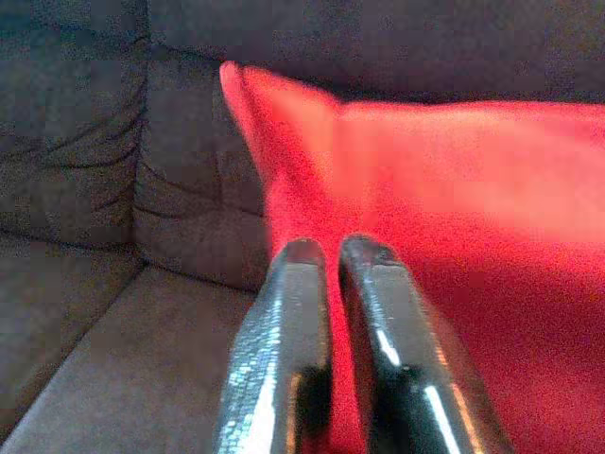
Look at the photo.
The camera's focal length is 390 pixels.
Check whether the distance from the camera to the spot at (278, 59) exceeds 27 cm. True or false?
True

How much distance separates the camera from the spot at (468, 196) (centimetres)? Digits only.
13.1

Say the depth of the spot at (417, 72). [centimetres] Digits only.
41.9

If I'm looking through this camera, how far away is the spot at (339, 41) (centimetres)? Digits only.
41.4

